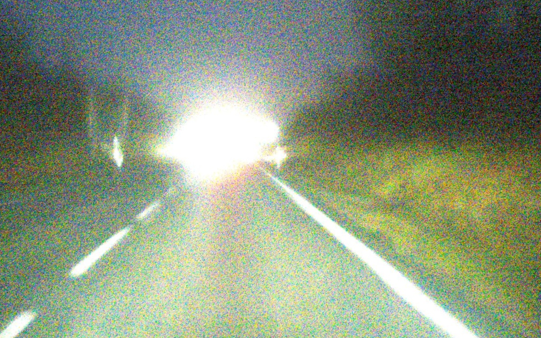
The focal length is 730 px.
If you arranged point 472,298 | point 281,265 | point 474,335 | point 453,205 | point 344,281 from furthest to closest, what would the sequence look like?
1. point 453,205
2. point 281,265
3. point 344,281
4. point 472,298
5. point 474,335

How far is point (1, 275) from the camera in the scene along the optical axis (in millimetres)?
8233

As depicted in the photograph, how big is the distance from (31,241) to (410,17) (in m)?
23.6

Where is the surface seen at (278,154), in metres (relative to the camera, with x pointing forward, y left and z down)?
(42.37, -0.48, -0.78)

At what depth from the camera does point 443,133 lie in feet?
89.0

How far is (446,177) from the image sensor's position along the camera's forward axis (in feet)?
71.4

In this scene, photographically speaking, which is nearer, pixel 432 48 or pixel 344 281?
pixel 344 281

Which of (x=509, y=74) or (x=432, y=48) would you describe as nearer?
(x=509, y=74)

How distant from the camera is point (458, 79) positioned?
93.0 feet

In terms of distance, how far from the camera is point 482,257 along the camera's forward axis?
10664mm

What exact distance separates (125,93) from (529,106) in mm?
35669

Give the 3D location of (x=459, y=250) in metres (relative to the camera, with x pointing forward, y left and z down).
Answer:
(11.03, -2.79, 1.15)

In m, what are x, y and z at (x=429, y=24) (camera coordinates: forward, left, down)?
(31.73, -6.86, -5.97)

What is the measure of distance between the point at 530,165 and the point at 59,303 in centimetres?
1361

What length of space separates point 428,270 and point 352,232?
2.75m

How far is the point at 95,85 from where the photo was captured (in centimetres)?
5095

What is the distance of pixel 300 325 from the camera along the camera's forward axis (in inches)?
248

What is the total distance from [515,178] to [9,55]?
1489 inches

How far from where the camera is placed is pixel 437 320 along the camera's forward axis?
682 cm

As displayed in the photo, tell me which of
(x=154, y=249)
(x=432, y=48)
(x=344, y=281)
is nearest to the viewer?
(x=344, y=281)

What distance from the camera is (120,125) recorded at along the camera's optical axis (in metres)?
51.4

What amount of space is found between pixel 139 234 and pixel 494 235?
22.6 ft
